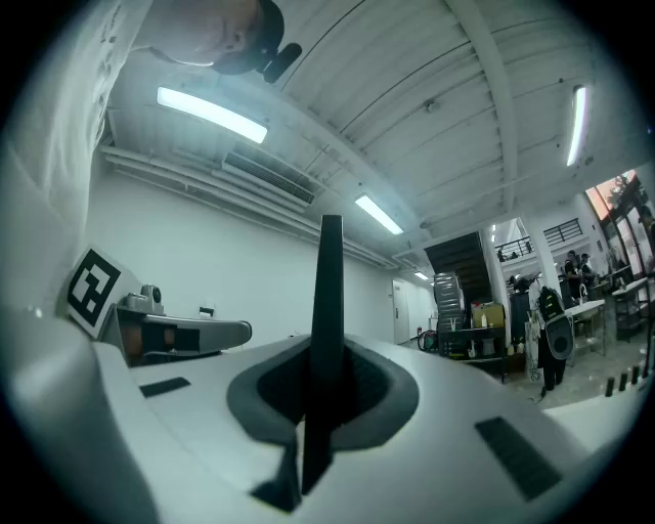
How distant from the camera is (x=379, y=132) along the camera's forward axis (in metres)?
1.291

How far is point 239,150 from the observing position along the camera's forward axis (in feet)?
4.901

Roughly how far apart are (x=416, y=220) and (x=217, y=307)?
3.214 m

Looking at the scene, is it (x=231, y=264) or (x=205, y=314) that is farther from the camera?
(x=231, y=264)

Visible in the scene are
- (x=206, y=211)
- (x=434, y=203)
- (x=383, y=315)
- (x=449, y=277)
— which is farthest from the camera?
(x=383, y=315)

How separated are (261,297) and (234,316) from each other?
1.448 ft

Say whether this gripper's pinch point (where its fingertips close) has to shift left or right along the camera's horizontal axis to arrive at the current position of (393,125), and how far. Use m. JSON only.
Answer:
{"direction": "right", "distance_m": 0.682}

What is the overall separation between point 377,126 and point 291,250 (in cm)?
208.3

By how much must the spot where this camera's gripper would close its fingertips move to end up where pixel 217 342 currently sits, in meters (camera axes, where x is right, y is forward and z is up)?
(-0.095, 0.010, -0.023)

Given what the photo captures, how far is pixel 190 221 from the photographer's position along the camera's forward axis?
1.651m

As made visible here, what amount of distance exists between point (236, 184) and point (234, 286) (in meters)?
1.324

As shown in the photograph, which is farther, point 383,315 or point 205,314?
point 383,315

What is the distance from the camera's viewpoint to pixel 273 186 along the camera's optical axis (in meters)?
1.797

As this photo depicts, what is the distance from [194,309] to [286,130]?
2.268m

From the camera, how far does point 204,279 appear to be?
5.320 ft

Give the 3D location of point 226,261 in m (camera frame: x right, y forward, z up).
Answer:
(-1.339, 1.857, -0.011)

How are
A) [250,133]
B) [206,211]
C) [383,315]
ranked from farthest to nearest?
[383,315]
[206,211]
[250,133]

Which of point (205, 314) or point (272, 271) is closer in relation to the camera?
point (205, 314)

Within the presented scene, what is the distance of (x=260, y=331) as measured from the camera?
74.22 inches

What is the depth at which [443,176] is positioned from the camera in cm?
167.1

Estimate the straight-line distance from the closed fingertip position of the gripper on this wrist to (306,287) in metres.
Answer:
2.481

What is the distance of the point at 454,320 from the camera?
201.8 cm

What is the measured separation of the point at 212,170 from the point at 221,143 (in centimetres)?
34.0

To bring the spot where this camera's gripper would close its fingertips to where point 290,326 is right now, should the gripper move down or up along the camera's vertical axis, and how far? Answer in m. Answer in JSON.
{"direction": "down", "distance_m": 0.933}

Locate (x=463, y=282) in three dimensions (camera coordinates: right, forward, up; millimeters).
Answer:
(3533, 3226, -579)

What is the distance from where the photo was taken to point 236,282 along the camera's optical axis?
187.5 cm

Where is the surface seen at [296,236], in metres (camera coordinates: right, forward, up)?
(-0.539, 2.673, 0.419)
